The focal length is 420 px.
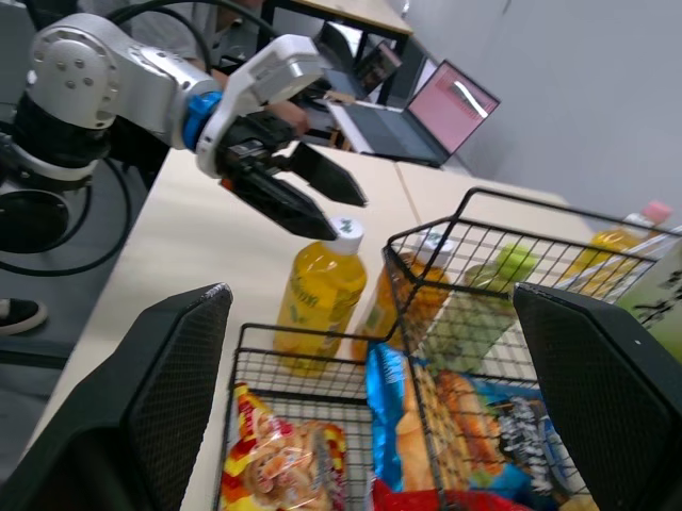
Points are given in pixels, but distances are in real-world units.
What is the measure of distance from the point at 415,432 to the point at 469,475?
1.97 inches

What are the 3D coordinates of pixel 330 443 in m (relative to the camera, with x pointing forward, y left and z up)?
(0.319, 0.010, -0.142)

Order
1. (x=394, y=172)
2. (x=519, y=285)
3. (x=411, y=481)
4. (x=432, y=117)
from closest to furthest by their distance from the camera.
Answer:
1. (x=519, y=285)
2. (x=411, y=481)
3. (x=394, y=172)
4. (x=432, y=117)

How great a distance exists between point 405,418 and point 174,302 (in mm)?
248

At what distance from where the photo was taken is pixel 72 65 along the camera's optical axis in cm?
26.8

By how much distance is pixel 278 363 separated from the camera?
1.326 ft

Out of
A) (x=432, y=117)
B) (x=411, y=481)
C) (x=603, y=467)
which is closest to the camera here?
(x=603, y=467)

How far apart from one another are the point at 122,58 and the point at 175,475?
0.301 meters

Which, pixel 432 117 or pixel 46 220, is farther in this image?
pixel 432 117

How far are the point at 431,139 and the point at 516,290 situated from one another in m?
1.181

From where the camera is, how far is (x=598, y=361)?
0.071 m

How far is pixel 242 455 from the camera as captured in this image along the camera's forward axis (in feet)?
0.895

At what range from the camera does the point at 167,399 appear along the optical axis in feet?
0.213

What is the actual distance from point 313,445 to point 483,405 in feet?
0.461

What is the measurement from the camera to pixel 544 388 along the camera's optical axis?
0.090m

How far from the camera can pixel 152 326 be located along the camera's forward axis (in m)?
0.072

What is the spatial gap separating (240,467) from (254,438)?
21mm

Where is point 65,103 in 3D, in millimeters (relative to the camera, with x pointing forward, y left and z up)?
(283, 192, 108)

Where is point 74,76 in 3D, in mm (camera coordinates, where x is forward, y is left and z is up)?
(272, 180, 122)

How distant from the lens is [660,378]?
0.061 metres

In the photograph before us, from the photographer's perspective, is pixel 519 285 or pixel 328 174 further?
pixel 328 174

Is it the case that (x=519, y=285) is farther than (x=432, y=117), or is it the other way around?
(x=432, y=117)

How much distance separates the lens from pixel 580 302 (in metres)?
0.080
